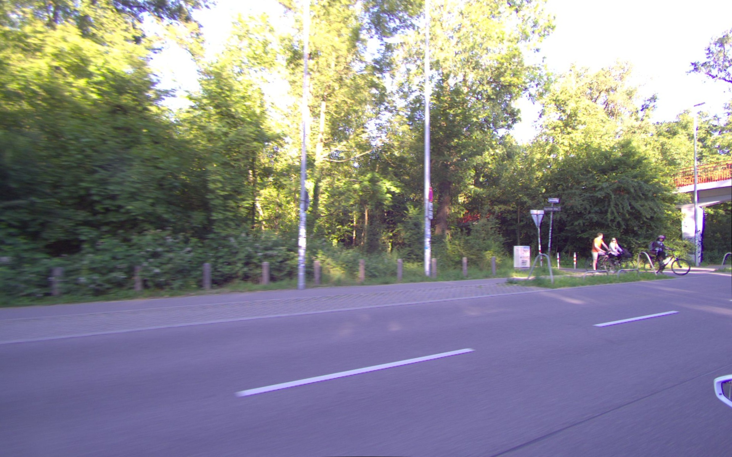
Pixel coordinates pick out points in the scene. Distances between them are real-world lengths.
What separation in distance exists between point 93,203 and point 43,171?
127cm

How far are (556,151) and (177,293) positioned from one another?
26803 mm

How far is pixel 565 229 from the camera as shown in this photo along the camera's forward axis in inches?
1050

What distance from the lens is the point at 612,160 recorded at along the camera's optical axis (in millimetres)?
23910

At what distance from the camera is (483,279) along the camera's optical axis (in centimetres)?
1280

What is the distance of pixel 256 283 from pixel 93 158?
5.61 m

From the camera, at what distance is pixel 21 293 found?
837 centimetres

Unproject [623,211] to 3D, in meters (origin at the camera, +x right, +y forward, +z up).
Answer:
(15.45, 22.72, 1.12)

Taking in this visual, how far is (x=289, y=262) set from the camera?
12.0 meters

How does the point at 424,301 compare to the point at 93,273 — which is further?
the point at 93,273

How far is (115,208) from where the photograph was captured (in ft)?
35.1

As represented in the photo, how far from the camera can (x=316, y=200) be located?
51.0 ft

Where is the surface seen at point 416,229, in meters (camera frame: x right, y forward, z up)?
(2.12, 16.88, 0.08)

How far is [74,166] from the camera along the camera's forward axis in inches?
447

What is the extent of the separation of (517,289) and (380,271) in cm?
495

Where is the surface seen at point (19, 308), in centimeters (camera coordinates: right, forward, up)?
(-690, 741, -146)

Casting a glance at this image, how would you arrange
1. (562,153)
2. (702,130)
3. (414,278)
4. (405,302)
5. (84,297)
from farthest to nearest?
1. (702,130)
2. (562,153)
3. (414,278)
4. (84,297)
5. (405,302)

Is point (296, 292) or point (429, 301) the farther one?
point (296, 292)

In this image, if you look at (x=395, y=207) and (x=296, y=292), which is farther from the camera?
(x=395, y=207)

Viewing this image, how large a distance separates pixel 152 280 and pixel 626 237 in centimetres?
2511

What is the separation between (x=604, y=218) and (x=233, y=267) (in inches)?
921

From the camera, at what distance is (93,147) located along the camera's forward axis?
9.84m

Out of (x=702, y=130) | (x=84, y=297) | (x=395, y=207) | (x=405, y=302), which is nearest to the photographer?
(x=405, y=302)
